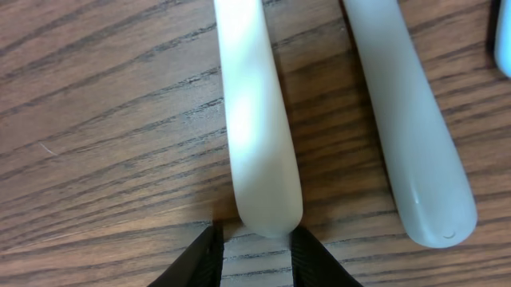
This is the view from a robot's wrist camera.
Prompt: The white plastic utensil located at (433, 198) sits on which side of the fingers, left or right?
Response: Right.

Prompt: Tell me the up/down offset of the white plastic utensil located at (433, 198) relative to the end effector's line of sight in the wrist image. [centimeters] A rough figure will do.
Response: Up by 2 centimeters.

